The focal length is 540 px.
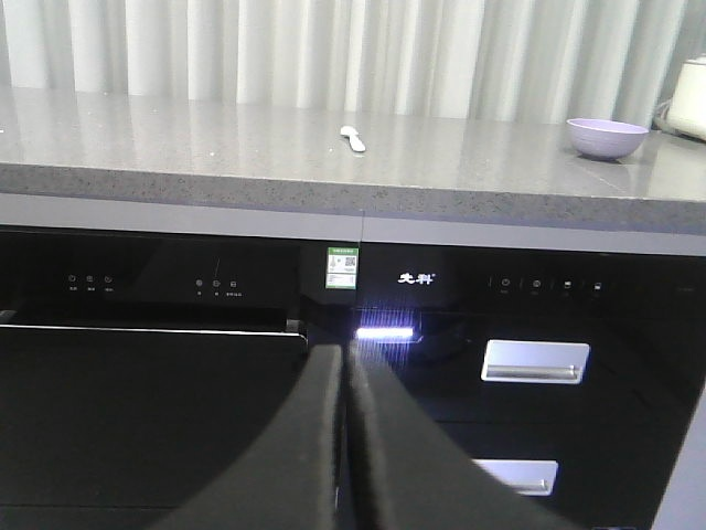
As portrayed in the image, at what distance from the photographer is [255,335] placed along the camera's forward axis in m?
0.794

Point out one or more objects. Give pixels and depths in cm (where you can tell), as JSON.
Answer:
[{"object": "pale spoon", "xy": [353, 137]}, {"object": "lavender bowl", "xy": [608, 139], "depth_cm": 92.9}]

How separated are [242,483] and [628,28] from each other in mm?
1481

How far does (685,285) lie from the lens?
825 millimetres

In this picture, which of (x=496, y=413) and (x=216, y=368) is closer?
(x=216, y=368)

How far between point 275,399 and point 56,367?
323 mm

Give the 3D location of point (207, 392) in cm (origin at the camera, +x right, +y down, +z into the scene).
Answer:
(-20.3, 23.1, 84.4)

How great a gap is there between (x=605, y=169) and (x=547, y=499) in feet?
1.916

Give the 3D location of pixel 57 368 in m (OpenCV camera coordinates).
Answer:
(-0.413, 0.185, 0.808)

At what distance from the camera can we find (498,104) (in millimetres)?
1345

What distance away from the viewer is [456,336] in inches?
33.15

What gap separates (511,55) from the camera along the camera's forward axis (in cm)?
129.5

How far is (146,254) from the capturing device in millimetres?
762

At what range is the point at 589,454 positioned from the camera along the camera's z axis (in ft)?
3.088

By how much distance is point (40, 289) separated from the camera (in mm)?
768

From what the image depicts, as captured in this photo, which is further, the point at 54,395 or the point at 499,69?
the point at 499,69

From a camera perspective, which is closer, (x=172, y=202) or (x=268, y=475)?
(x=268, y=475)

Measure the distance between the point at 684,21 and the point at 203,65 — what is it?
112.8 centimetres
